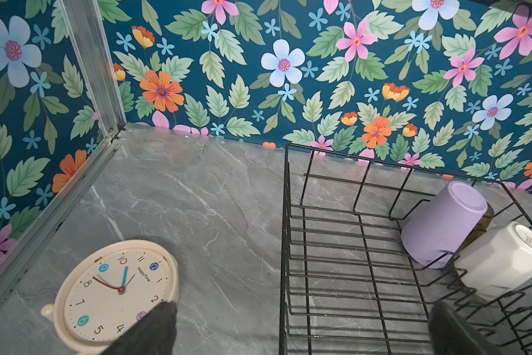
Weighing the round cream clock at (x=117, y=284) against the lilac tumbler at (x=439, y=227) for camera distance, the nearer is the round cream clock.
